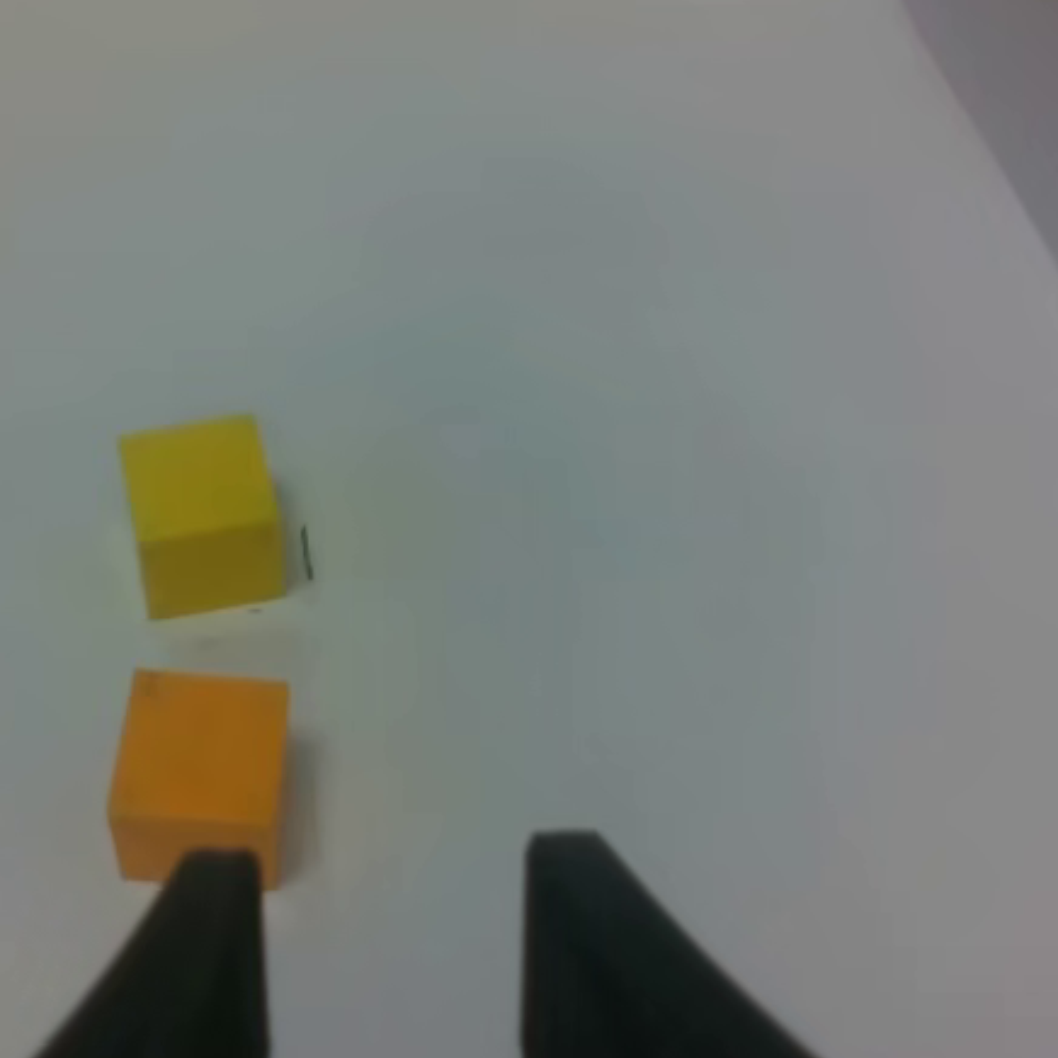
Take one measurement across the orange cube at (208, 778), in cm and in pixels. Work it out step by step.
True size ≈ 4.3 cm
Endpoints: (114, 773), (288, 784)
Size in pixels = sqrt((288 - 114)^2 + (784 - 773)^2) = 174 px
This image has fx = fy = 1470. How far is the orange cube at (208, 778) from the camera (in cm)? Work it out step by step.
Distance from the camera = focal length * true size / size in pixels = 1470 * 4.3 / 174 = 36.3 cm
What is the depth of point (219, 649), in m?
0.43
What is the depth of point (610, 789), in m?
0.40
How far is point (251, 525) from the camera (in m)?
0.41
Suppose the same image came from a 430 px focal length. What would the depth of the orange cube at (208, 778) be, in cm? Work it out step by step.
Distance from the camera = focal length * true size / size in pixels = 430 * 4.3 / 174 = 10.6 cm
